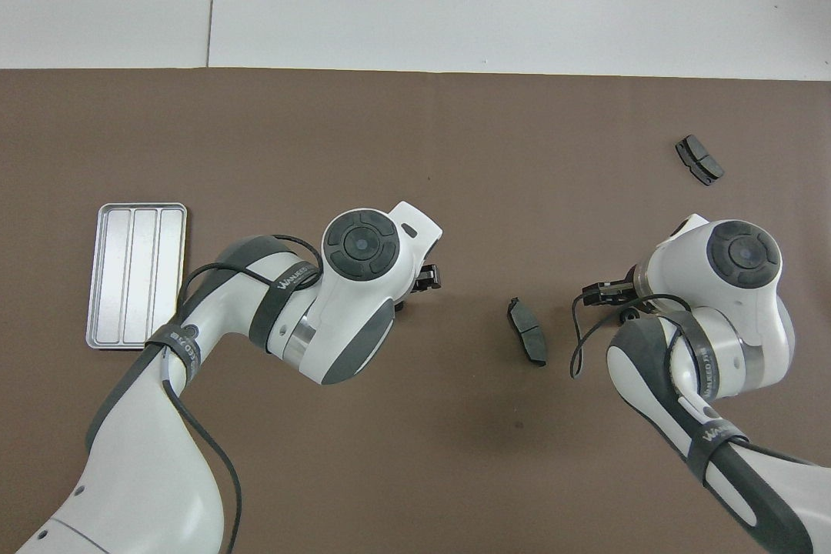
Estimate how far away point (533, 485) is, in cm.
84.3
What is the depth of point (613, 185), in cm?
90.1
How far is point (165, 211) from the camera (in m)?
0.89
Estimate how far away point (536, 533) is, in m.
0.82
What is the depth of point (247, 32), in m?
0.94
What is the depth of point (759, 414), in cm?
85.5
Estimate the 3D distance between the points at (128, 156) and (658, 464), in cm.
101.6
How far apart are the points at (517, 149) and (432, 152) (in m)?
0.15
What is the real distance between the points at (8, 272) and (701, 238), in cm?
103.3
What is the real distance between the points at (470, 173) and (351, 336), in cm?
48.3
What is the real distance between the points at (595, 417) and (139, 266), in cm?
78.5
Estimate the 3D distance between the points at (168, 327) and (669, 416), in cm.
46.5
